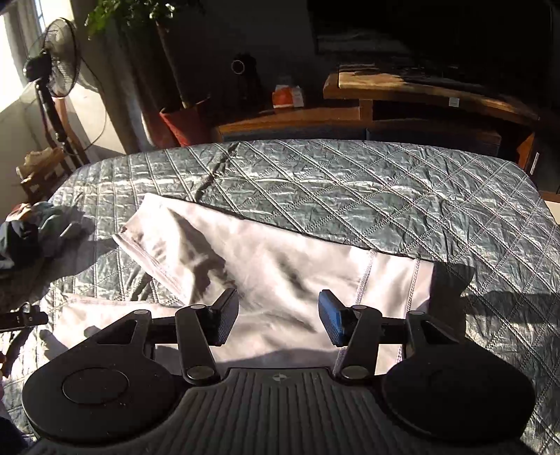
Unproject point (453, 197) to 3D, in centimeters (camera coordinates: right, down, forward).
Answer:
(26.0, -5.9, 32.9)

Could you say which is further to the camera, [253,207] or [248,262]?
[253,207]

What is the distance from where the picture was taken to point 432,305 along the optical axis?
0.232m

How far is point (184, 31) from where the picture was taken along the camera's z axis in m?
0.800

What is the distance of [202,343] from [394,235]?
285mm

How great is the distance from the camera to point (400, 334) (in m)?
0.083

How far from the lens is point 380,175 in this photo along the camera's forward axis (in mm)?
378

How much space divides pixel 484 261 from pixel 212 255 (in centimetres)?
34.5

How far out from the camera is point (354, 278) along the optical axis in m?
0.266

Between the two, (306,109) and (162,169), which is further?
(306,109)

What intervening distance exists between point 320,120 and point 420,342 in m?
0.912

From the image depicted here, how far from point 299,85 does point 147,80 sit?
2.348 feet

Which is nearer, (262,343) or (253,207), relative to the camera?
(262,343)

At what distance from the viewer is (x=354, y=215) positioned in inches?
13.24

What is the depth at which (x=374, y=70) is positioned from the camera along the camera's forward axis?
0.826 metres

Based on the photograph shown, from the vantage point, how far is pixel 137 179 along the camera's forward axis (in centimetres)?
50.4

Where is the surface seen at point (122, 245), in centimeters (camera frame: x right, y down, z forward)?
(-24.2, 1.2, 35.1)

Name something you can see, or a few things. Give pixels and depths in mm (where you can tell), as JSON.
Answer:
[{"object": "wooden bench", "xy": [420, 88], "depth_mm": 678}, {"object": "quilted grey table cover", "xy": [350, 181], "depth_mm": 381}, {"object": "waistband", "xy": [416, 280]}, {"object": "red plant pot", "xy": [181, 125], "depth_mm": 983}, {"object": "fan", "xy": [53, 76]}]
